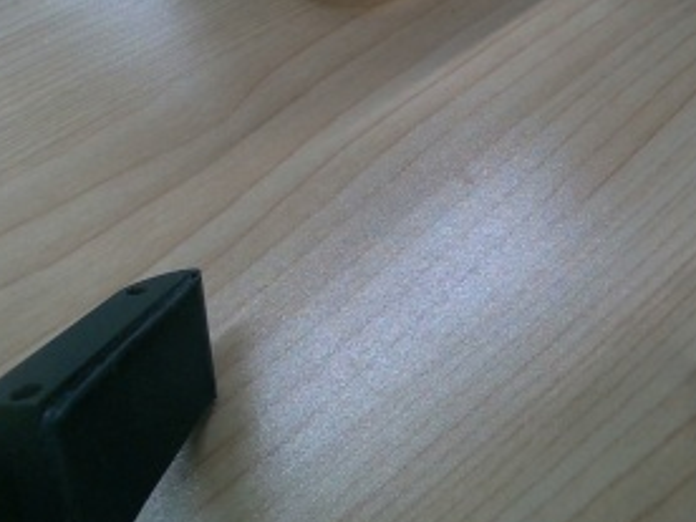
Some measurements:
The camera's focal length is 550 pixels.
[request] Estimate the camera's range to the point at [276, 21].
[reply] I'd say 14.4 cm.
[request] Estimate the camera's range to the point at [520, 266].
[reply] I'd say 10.6 cm.
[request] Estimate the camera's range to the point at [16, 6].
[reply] I'd say 15.7 cm.
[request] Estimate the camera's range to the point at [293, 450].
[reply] I'd say 9.7 cm.
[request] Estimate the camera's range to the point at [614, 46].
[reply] I'd say 12.7 cm.
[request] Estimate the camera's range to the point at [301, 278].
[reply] I'd say 11.1 cm.
